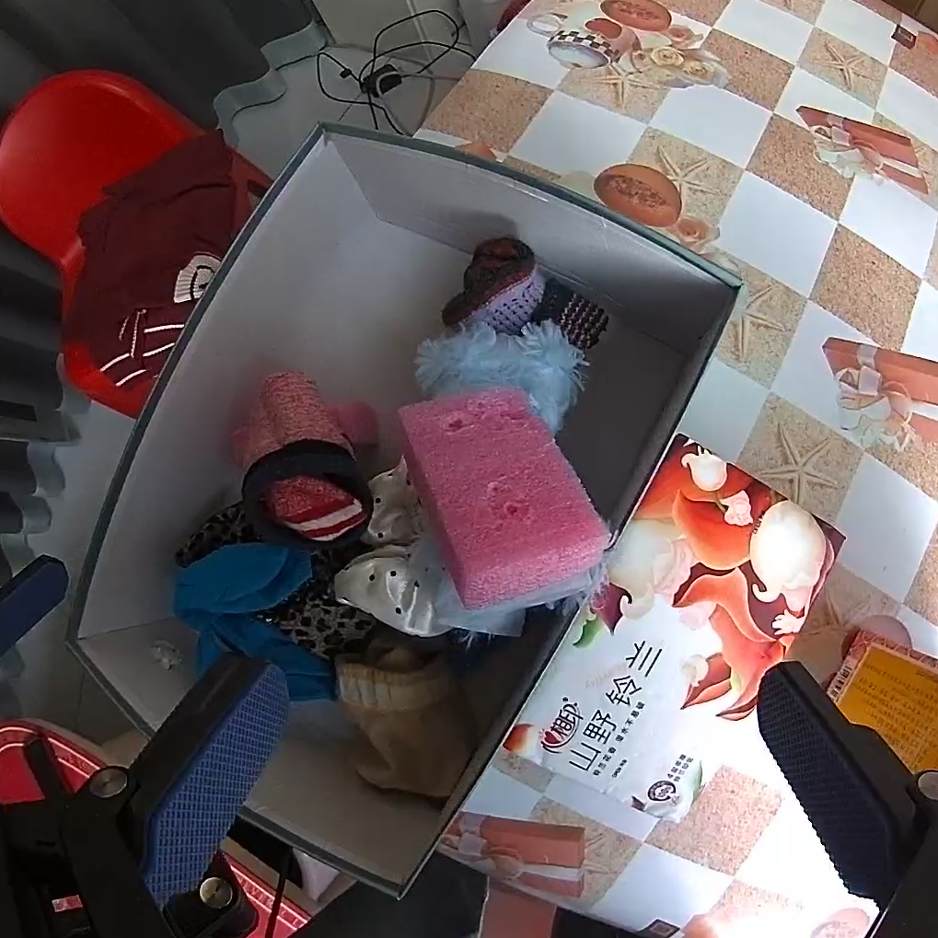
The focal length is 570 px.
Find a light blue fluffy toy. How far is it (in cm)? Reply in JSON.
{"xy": [469, 358], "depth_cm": 22.4}
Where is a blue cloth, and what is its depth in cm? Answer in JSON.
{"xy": [219, 599], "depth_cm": 22.7}
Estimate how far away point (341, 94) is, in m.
0.900
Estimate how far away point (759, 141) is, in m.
0.284
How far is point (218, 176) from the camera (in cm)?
58.4
